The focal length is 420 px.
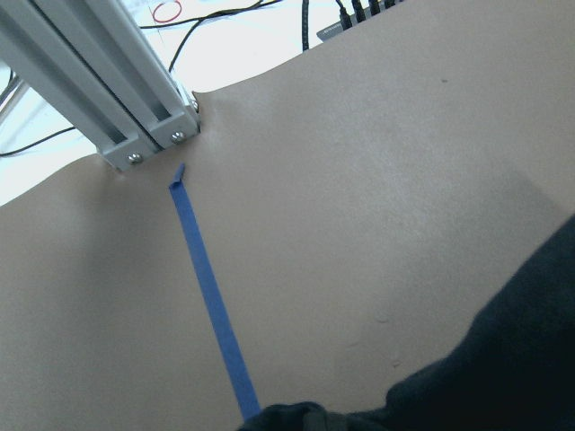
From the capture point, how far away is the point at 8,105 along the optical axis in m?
0.485

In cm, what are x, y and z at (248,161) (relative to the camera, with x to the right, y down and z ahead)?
(-2.6, -3.5, 27.2)

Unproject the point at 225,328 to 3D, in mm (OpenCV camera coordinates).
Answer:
(-34, 62, 226)

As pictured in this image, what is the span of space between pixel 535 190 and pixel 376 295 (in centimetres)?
10.2

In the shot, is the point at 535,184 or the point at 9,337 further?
the point at 9,337

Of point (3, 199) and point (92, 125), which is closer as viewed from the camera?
point (92, 125)

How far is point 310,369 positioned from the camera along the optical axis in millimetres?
205

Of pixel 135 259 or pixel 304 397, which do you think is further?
pixel 135 259

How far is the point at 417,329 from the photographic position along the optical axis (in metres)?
0.202

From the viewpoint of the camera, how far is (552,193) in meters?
0.218

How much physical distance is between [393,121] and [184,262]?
155 mm

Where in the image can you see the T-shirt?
(512, 358)

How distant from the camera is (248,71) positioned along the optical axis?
45.9cm

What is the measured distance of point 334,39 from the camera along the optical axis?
30.1 cm

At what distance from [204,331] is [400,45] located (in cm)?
22.6

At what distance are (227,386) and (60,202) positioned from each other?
0.597 ft

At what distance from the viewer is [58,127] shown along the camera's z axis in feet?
1.620

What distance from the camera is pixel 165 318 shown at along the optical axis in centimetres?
23.8
